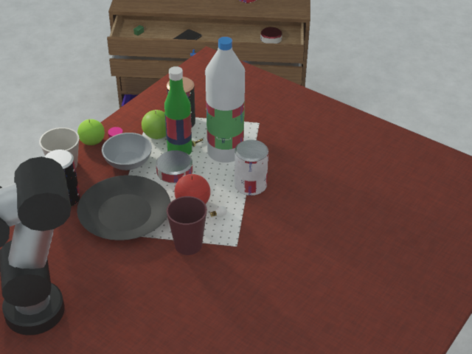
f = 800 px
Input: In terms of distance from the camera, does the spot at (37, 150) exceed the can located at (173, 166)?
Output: Yes.
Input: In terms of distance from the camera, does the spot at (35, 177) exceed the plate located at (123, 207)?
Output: No.
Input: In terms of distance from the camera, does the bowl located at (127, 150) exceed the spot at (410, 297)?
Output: Yes.
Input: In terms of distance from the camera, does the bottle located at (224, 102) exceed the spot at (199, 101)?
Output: No.
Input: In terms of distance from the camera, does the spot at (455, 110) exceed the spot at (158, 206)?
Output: Yes.
